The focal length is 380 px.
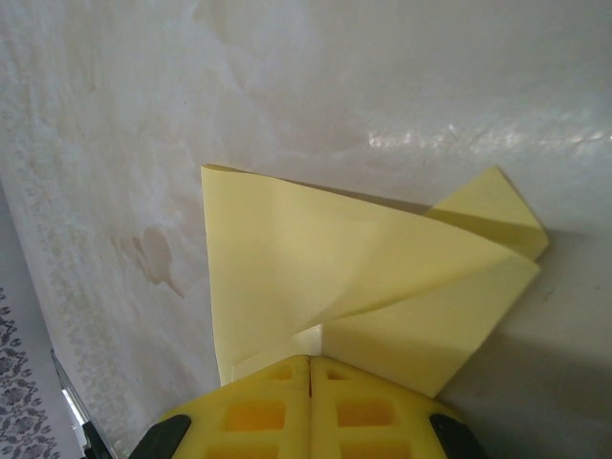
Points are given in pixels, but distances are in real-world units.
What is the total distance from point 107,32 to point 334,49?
0.107m

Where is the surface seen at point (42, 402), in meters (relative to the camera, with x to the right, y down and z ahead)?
(-0.459, 0.293, 0.648)

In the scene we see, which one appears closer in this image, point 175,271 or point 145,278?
point 175,271

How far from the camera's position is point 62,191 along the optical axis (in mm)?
251

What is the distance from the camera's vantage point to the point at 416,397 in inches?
2.72

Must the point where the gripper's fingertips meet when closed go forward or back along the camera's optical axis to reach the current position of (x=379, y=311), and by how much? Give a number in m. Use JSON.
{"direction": "back", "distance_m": 0.021}

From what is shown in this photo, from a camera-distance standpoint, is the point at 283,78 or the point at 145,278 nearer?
the point at 283,78

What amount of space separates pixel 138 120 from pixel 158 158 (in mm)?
17

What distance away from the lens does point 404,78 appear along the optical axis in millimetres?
58

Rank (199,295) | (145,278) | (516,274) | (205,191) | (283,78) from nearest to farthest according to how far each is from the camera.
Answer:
(516,274)
(283,78)
(205,191)
(199,295)
(145,278)

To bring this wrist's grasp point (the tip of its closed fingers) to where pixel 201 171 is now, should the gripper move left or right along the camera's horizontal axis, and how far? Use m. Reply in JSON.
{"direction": "left", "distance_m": 0.031}

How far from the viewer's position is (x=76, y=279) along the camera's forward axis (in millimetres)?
302

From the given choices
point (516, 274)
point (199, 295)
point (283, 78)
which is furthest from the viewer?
point (199, 295)

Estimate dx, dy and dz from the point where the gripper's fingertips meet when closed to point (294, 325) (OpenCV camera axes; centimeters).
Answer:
(-0.4, -1.2, 0.1)

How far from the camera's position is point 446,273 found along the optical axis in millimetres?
60

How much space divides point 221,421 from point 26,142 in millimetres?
336

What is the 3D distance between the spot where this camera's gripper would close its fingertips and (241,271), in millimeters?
34

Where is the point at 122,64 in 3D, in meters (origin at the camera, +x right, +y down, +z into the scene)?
(-0.064, -0.059, 0.129)

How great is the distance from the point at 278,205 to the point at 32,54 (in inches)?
8.64

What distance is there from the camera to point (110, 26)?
12.9 centimetres

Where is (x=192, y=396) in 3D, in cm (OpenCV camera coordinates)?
(-5.1, 7.3, 16.9)

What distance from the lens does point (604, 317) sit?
0.047 m

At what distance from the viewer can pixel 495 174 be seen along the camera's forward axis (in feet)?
0.169

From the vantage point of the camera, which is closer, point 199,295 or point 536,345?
point 536,345

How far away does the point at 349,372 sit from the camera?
80mm

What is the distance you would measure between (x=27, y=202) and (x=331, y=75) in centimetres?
43.4
